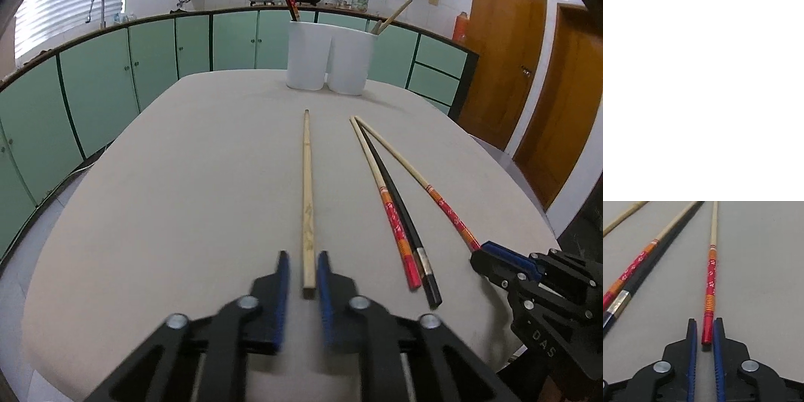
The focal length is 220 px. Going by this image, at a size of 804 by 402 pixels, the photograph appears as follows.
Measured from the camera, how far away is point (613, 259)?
0.570 feet

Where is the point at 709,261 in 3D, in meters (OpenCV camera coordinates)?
(0.005, -0.030, 0.162)

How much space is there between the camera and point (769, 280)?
0.157m

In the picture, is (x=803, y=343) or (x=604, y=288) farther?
(x=604, y=288)

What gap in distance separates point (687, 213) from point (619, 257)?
0.088m

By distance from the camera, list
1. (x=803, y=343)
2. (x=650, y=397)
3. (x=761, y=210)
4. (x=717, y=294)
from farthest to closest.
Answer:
(x=761, y=210) → (x=717, y=294) → (x=803, y=343) → (x=650, y=397)

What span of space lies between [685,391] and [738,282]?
10.0 centimetres

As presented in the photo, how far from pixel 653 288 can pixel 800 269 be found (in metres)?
0.119

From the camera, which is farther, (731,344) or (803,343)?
(803,343)

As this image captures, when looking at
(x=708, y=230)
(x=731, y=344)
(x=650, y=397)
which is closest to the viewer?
(x=650, y=397)

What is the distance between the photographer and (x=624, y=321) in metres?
0.135

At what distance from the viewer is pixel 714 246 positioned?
17.5cm

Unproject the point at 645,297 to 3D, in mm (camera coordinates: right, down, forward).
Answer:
(-41, -2, 148)

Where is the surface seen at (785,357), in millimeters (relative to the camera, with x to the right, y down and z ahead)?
(48, 35, 119)

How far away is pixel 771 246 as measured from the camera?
0.183 meters

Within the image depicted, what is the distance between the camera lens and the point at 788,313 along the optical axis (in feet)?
0.455

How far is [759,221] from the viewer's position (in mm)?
211

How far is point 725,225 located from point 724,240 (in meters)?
0.026

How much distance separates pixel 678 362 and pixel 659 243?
121 millimetres

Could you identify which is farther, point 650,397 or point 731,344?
point 731,344

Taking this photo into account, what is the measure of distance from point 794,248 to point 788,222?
46 millimetres

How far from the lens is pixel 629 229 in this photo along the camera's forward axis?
0.202 meters

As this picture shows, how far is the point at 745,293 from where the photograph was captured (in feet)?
0.493
